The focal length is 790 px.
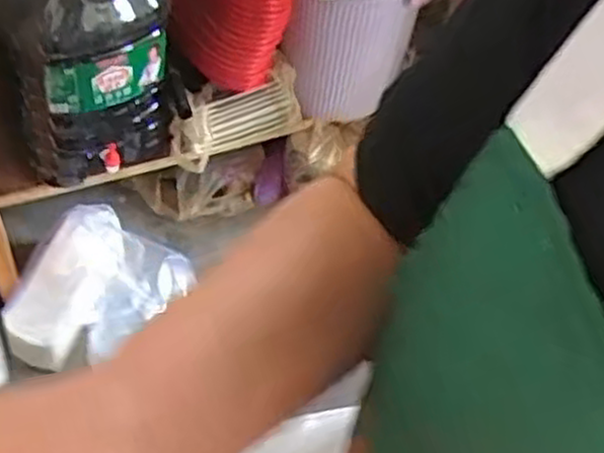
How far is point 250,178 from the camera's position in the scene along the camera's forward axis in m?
1.519

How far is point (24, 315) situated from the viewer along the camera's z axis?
1170 mm

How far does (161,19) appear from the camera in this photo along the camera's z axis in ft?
3.644

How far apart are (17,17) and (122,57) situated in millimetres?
197

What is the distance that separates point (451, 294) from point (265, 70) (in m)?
1.080

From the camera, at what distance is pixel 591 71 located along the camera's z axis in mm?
219

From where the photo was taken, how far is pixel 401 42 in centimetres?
139.4

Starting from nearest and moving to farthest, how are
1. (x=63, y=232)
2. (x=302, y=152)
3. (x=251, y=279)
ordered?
(x=251, y=279), (x=63, y=232), (x=302, y=152)

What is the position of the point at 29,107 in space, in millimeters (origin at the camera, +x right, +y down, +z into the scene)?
(-375, -164, 1061)

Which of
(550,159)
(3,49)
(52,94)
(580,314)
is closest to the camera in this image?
(580,314)

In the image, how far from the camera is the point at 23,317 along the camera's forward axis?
117.0 cm

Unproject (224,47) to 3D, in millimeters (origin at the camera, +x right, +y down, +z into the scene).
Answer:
(-120, -274, 1217)

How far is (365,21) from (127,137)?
0.415 metres

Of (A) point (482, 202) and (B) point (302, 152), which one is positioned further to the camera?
(B) point (302, 152)

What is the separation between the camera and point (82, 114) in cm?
112.4

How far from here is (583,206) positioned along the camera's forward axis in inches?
8.54

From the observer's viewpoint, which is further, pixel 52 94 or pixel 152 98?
pixel 152 98

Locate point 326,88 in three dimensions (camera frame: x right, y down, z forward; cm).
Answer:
(3.9, -23.5, 138.1)

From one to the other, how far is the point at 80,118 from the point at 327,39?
422 millimetres

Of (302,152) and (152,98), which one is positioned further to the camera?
(302,152)

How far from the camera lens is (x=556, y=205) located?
8.62 inches
